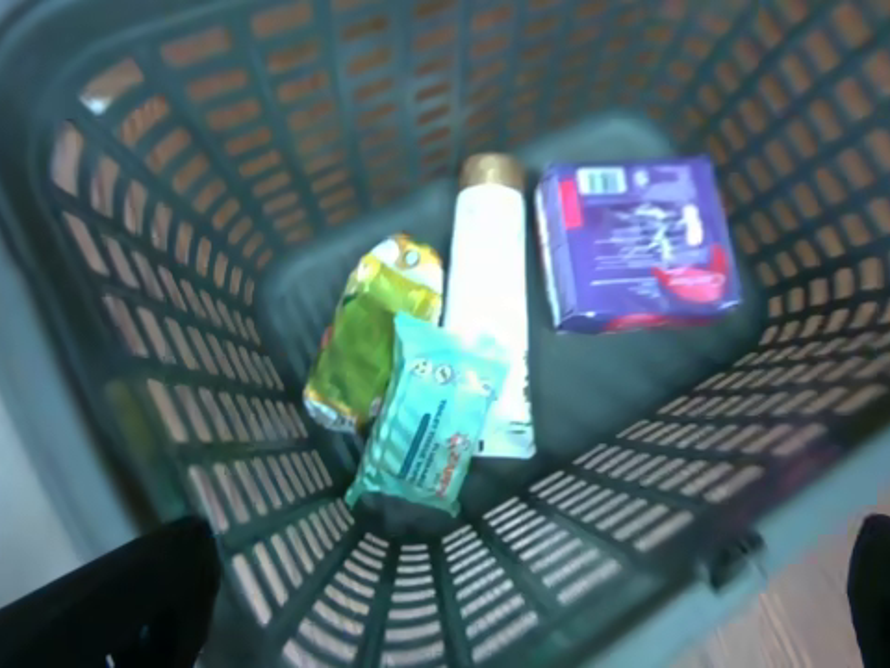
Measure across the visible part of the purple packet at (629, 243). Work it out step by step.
True span ≈ 13.6 cm
Edges: (543, 252), (727, 235)
Span in pixels = √((727 − 543)² + (252 − 235)²) = 185 px
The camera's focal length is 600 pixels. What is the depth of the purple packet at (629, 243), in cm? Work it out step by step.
Distance = focal length × true span ÷ span in pixels = 600 × 13.6 ÷ 185 = 44.1 cm
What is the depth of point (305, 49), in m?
0.271
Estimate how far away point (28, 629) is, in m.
0.062
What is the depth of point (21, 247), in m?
0.183
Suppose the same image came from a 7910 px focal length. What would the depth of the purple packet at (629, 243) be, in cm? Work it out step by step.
Distance = focal length × true span ÷ span in pixels = 7910 × 13.6 ÷ 185 = 581.5 cm
